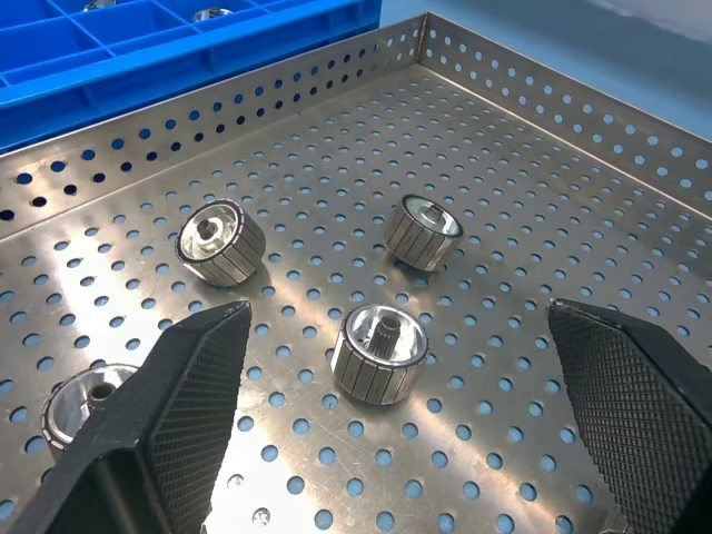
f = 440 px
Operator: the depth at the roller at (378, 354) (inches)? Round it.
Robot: 7
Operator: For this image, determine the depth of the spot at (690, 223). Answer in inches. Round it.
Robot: 11
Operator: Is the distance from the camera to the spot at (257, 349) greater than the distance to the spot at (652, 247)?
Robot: no
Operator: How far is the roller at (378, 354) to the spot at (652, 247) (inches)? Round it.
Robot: 8
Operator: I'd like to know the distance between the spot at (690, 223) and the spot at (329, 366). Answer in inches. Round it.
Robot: 10
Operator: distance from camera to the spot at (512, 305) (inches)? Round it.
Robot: 9
